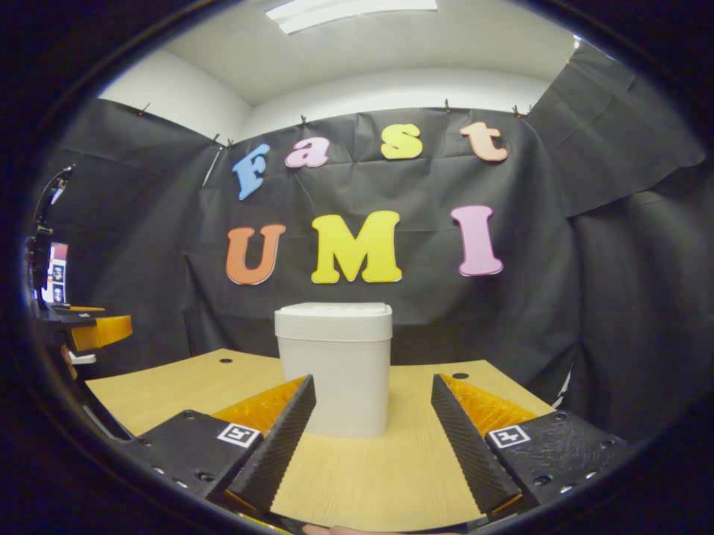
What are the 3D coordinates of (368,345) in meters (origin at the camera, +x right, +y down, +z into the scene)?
(0.016, 0.134, 0.342)

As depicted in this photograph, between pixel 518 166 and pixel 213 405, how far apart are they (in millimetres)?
1390

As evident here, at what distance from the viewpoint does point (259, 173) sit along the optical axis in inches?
42.53

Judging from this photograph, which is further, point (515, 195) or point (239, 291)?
point (239, 291)

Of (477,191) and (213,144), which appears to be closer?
(477,191)

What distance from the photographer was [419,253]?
0.846m

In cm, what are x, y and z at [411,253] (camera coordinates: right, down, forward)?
(20.1, -5.8, 85.4)

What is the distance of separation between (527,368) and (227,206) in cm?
162.0

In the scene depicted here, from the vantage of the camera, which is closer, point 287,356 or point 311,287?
point 287,356

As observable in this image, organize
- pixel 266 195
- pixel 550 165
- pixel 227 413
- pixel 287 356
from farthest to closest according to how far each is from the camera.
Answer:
1. pixel 266 195
2. pixel 550 165
3. pixel 287 356
4. pixel 227 413

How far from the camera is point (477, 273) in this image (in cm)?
75.3

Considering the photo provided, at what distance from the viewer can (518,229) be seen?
0.726m

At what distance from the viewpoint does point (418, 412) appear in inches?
17.49

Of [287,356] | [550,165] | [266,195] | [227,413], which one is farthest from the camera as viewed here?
[266,195]

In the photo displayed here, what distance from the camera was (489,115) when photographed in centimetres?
82.1

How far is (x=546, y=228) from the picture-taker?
0.682 metres

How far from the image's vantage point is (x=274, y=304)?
920 millimetres

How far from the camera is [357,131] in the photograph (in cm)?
100.4

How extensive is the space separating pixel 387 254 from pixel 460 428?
32.07 inches

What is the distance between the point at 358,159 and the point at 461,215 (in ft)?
1.774

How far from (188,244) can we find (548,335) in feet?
5.644

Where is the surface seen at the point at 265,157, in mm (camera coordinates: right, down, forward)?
(-513, -685, 1099)

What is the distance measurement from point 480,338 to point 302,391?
2.679ft
